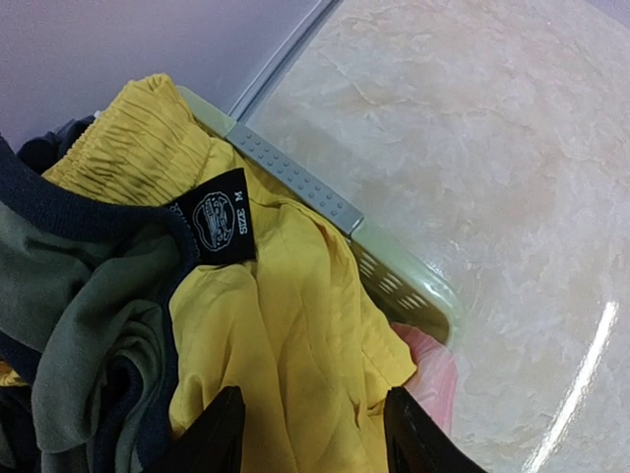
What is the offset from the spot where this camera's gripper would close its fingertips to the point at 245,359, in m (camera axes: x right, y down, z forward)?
(-0.021, -0.013, 0.007)

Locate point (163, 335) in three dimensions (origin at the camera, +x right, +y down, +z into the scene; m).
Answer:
(-0.056, 0.039, 0.114)

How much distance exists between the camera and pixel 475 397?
189mm

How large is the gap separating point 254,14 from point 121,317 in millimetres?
271

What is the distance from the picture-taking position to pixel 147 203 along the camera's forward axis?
0.424 feet

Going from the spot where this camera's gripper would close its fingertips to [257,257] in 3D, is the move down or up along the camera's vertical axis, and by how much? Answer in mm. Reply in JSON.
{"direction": "up", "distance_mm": 43}

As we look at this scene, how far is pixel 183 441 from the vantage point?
0.202 feet

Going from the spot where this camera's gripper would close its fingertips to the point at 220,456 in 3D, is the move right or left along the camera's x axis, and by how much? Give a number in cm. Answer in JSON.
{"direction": "left", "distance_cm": 2.3}

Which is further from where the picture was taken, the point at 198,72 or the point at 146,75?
the point at 198,72

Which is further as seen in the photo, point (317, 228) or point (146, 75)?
point (146, 75)

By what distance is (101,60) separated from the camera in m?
0.161

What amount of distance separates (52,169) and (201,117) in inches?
3.13

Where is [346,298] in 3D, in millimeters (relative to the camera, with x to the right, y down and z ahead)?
(13, 25, 125)

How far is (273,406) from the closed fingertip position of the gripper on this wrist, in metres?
0.013

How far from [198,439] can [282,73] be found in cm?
26.7

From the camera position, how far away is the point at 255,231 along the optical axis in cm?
14.0

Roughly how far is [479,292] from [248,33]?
28.4 cm

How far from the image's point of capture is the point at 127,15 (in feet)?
0.515

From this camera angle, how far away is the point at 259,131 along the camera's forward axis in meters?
0.250

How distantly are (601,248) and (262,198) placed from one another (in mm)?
254

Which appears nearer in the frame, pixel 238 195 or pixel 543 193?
pixel 238 195

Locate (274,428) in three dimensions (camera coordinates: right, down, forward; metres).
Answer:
(-0.012, 0.062, 0.093)

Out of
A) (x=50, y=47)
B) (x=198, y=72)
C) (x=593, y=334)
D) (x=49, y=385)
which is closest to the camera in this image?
(x=49, y=385)

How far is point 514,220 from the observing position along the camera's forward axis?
21.0 centimetres

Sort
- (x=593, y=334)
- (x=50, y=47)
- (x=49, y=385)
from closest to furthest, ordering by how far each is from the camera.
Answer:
(x=49, y=385), (x=50, y=47), (x=593, y=334)

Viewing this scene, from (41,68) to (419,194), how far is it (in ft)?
0.827

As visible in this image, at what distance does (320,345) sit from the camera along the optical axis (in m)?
0.111
